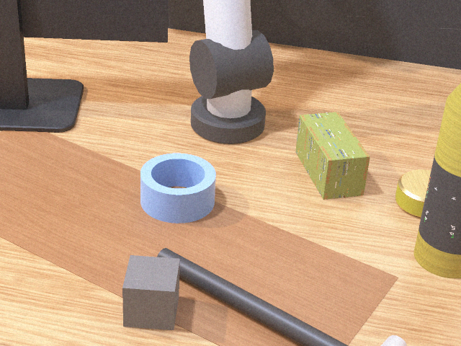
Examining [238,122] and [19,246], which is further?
[238,122]

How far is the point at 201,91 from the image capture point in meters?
1.366

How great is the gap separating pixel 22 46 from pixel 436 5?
2.476 ft

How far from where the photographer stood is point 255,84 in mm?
1354

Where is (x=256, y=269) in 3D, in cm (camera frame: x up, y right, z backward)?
(-12.6, 3.3, -111.8)

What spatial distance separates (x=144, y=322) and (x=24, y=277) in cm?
17.8

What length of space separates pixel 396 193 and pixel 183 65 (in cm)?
52.9

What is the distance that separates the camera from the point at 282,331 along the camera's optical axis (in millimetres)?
1007

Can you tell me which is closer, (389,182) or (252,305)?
(252,305)

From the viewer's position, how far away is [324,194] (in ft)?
4.119

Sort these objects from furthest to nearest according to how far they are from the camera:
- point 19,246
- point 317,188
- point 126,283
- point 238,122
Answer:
point 238,122 → point 317,188 → point 19,246 → point 126,283

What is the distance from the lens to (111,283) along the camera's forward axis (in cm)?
108.1

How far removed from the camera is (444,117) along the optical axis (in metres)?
1.044

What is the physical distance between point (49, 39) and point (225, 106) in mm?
483

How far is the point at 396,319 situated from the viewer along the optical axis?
1054 mm

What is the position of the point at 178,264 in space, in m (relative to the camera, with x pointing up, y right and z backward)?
(-0.109, -0.061, -1.025)

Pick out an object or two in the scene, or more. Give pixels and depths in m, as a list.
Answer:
- box [332, 155]: 1.235 m

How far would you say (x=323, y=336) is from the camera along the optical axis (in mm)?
986
